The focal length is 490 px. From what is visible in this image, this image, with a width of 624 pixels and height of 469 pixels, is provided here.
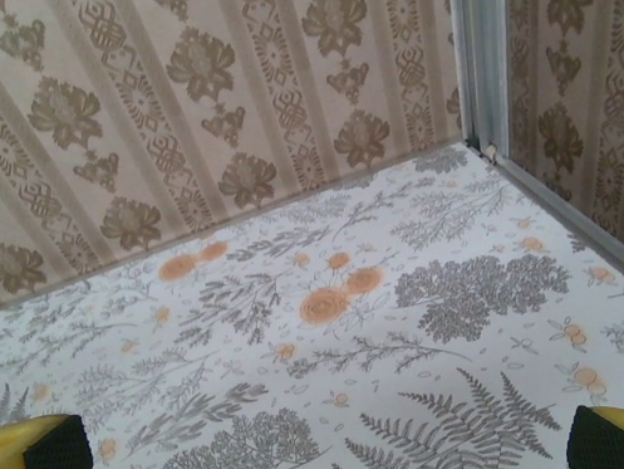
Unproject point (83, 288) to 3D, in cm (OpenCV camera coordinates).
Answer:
(-24.4, 5.8, 52.5)

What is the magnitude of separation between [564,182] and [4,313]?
606 mm

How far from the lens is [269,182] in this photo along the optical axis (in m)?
0.578

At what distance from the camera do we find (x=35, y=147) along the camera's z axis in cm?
49.6

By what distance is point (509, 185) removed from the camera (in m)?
0.473

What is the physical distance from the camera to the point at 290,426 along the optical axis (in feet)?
1.076

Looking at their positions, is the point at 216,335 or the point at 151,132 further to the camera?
the point at 151,132

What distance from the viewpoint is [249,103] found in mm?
524

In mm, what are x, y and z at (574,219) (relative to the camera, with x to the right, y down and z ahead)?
(258, -15, 475)

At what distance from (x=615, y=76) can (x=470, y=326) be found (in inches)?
8.89

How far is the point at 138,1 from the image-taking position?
451 mm

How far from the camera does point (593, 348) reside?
313mm

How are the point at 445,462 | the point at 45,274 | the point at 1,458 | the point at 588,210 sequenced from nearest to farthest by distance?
the point at 1,458, the point at 445,462, the point at 588,210, the point at 45,274

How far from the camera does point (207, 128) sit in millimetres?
528

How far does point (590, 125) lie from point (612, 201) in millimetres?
71

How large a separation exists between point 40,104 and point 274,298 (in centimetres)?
29.4

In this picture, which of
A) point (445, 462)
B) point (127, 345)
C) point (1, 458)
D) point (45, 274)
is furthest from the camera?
point (45, 274)

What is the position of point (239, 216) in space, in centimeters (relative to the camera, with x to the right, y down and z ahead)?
(-8.7, -2.1, 59.0)

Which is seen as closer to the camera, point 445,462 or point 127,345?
point 445,462

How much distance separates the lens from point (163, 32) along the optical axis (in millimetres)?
468

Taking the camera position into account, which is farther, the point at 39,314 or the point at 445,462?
the point at 39,314

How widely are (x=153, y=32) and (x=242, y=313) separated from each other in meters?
0.276

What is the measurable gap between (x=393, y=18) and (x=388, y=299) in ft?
0.987
